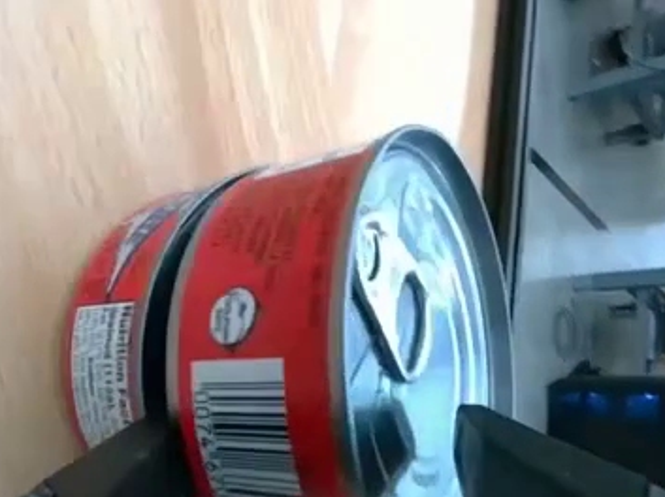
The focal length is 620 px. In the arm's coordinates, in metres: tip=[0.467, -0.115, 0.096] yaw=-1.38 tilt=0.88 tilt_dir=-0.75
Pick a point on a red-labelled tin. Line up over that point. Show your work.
Red-labelled tin: at (340, 315)
Going straight down, the gripper lands at: (305, 437)
Error right in the image ≈ -0.016 m, after correcting for the viewing angle (in raw pixels, the point is right of the landing spot)
Error up in the image ≈ 0.018 m
Image right, in the arm's axes = (cos(yaw), sin(yaw)) = (cos(-1.38), sin(-1.38)) = (0.190, -0.982)
Image up, in the arm's axes = (-sin(yaw), cos(yaw)) = (0.982, 0.190)
Move = error right × image right + error up × image up = -0.016 × (0.190, -0.982) + 0.018 × (0.982, 0.190) = (0.015, 0.019) m
New position = tip + move = (0.467, -0.115) + (0.015, 0.019) = (0.482, -0.096) m
Length of the move = √(0.015² + 0.019²) = 0.024 m
Lined up already (within 0.02 m)? 0.024 ≥ 0.02, so no
